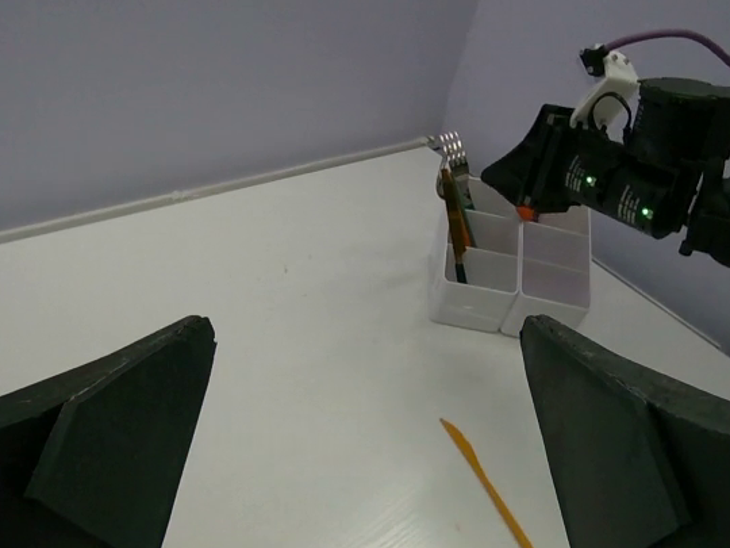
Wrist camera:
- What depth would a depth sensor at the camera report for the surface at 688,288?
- About 79.7 cm
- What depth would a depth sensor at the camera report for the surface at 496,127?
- About 97.8 cm
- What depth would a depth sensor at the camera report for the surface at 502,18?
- About 89.6 cm
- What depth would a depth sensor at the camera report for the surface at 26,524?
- About 7.9 cm
